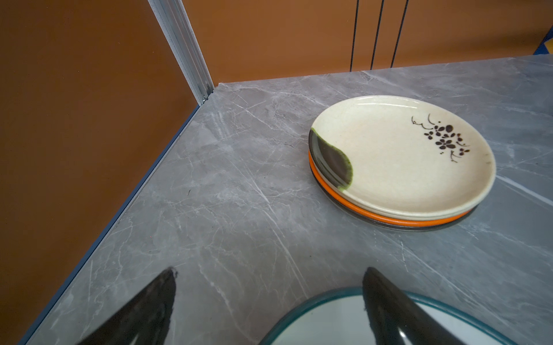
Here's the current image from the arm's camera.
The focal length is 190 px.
* **est. distance the surface at (344, 66) to the surface at (440, 102) (m):** 0.18
* **more distant of the surface at (344, 66) / the surface at (439, 71):** surface at (344, 66)
* **the surface at (440, 102) distance to camera (m):** 0.27
* **measured depth of the surface at (145, 305) (m):** 0.07
